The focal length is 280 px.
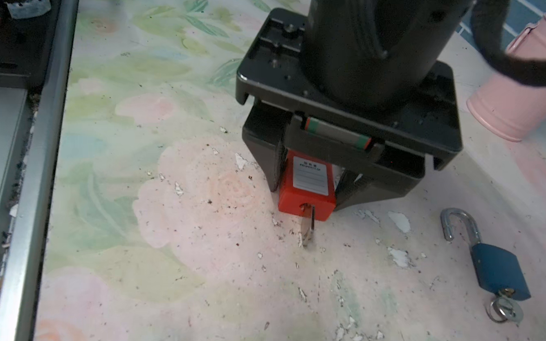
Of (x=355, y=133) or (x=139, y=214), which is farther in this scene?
(x=139, y=214)

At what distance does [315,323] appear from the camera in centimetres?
15.9

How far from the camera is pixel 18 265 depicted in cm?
13.7

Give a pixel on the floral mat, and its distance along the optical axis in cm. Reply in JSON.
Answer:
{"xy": [213, 291], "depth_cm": 15.4}

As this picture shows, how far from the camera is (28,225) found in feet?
0.496

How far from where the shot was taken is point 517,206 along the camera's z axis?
30.1 cm

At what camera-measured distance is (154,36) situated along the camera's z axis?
306 millimetres

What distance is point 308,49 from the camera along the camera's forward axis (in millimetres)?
125

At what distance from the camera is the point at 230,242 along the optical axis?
0.177 metres

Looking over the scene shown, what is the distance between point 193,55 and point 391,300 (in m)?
0.281

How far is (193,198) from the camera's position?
7.53 inches

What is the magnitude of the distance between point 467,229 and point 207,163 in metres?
0.241

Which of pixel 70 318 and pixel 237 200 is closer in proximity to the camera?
pixel 70 318

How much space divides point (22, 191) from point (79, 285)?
0.069m

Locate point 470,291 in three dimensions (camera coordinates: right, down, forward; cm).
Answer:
(15.5, 8.9, 20.8)

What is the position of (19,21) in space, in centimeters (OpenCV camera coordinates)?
(-20.5, -11.0, 24.1)

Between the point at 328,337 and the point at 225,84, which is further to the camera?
the point at 225,84

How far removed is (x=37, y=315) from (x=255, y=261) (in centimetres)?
11.5
